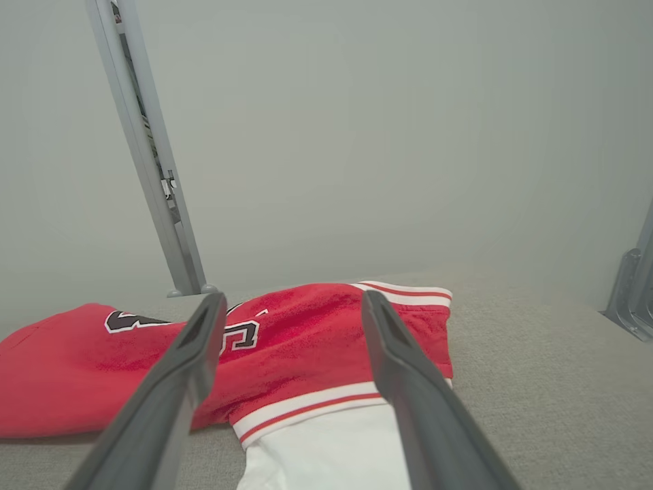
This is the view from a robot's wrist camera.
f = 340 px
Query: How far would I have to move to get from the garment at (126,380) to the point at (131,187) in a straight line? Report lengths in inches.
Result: 20.3 inches
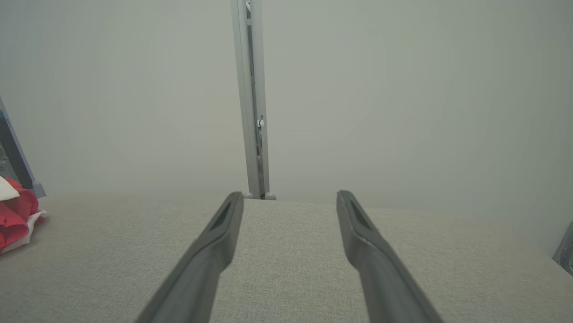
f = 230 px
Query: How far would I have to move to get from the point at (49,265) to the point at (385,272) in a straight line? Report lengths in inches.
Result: 16.8 inches
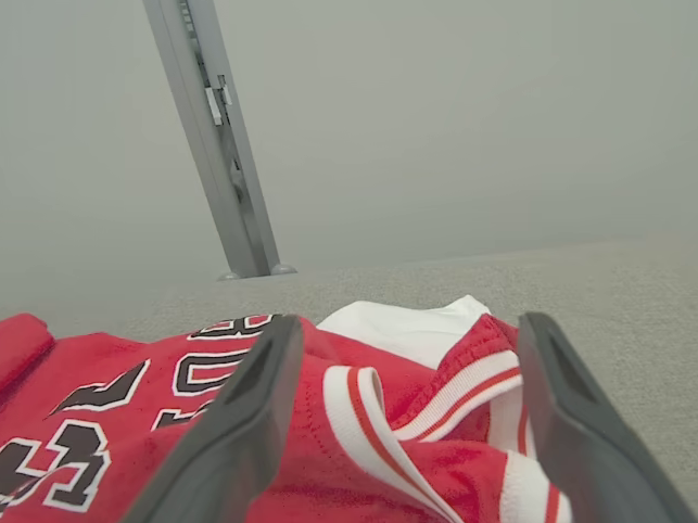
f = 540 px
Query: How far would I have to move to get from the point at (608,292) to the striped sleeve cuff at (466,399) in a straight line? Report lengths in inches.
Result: 8.0 inches
